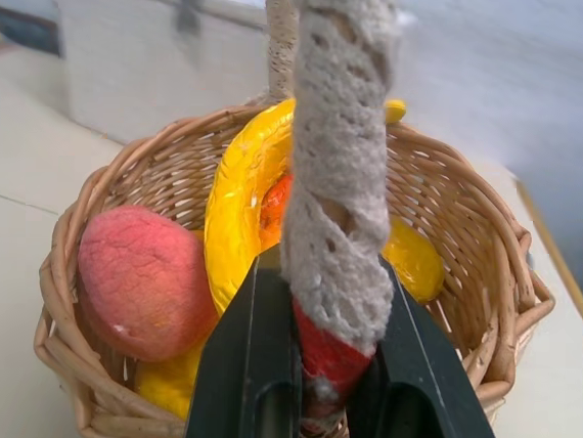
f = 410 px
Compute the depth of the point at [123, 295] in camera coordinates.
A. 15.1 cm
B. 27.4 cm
A. 15.1 cm

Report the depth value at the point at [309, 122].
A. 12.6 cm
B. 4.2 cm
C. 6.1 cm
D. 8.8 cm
C. 6.1 cm

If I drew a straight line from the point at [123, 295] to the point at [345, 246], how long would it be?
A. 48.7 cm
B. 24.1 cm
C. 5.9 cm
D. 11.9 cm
D. 11.9 cm

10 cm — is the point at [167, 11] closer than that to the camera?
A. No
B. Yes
A. No

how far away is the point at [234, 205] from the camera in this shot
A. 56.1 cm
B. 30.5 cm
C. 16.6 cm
C. 16.6 cm

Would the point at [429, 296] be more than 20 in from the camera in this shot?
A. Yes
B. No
B. No

